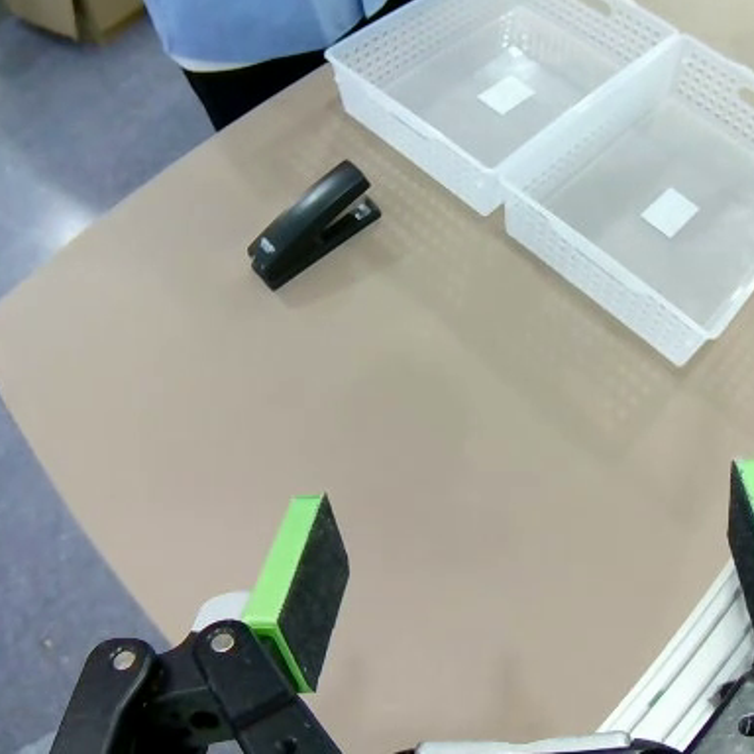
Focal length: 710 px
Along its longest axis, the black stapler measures 4.6 inches.
